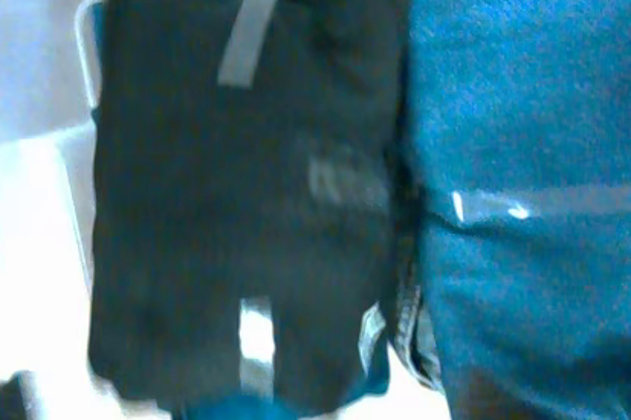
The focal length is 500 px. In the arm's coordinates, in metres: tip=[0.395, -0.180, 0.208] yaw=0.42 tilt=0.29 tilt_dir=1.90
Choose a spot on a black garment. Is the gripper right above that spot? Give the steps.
Black garment: at (243, 213)
Spot straight below the gripper: (242, 268)
Offset right in the picture: about 0.000 m
Offset up in the picture: about 0.021 m
Picture right, in the arm's axes = (cos(yaw), sin(yaw)) = (cos(0.42), sin(0.42)) = (0.913, 0.408)
Picture up, in the arm's axes = (-sin(yaw), cos(yaw)) = (-0.408, 0.913)
Move = offset right * picture right + offset up * picture up = 0.000 * (0.913, 0.408) + 0.021 * (-0.408, 0.913) = (-0.009, 0.019) m
Target = tip + move = (0.395, -0.180) + (-0.009, 0.019) = (0.386, -0.161) m
Distance to move = sqrt((-0.009)^2 + 0.019^2) = 0.021 m
Lined up (within 0.02 m)? 0.021 >= 0.02, so no
